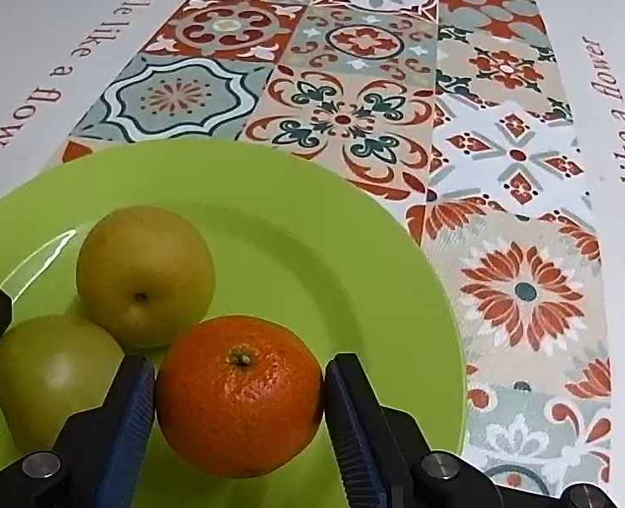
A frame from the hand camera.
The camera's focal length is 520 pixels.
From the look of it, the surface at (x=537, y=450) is 6.7in from the camera.
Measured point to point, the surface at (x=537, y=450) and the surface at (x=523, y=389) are 1.0in apart.
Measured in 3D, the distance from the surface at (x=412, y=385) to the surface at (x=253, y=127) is 6.5in.
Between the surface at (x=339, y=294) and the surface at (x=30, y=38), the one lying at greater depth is the surface at (x=30, y=38).
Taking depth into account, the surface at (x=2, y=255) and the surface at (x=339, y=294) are 5.7in apart.
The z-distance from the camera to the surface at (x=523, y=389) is 7.3in.
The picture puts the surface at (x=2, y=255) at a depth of 7.6in.
